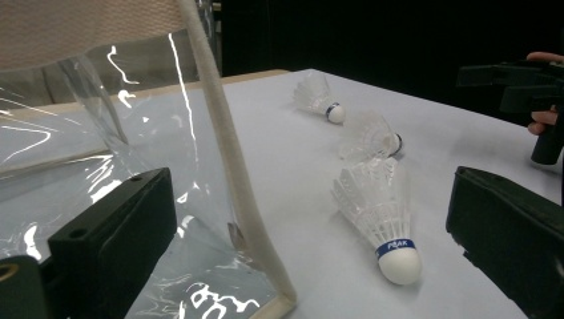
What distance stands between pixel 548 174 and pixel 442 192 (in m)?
0.165

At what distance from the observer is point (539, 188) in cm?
31.2

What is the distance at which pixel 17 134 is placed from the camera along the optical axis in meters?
0.303

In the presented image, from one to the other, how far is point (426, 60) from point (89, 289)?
923 mm

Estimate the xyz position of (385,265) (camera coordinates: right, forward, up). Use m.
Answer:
(0.064, 0.180, -0.066)

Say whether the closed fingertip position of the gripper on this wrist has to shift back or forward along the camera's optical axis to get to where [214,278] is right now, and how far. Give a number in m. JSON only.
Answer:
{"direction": "forward", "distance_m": 0.061}

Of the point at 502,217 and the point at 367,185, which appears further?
the point at 367,185

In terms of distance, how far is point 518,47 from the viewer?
653 mm

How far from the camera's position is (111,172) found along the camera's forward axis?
26.3cm

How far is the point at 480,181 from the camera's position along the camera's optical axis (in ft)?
0.264

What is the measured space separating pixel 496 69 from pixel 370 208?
276 millimetres

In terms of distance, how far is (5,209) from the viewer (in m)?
0.211

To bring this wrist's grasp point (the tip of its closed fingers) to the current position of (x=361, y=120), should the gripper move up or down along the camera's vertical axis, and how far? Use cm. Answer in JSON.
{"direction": "up", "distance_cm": 4.9}

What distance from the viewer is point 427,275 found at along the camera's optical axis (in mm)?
195

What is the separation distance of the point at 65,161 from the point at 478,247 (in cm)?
31.7

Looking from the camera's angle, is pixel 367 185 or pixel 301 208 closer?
pixel 367 185

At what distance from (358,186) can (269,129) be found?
19.8cm

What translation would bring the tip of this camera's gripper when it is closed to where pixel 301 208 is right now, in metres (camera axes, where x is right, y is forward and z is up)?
(0.006, 0.133, -0.034)

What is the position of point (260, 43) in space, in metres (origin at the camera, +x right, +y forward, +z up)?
(-0.106, 1.359, 0.550)

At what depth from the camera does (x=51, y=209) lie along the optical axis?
0.216 metres

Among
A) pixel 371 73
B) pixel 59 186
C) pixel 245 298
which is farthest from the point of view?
pixel 371 73

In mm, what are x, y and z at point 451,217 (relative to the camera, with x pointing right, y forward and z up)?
(53, 89, -18)

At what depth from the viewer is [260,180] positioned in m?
0.277

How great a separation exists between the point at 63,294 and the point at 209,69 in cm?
8.9

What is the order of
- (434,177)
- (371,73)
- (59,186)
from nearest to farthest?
1. (59,186)
2. (434,177)
3. (371,73)

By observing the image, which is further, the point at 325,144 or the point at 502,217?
the point at 325,144

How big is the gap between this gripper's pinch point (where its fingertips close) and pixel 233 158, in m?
0.033
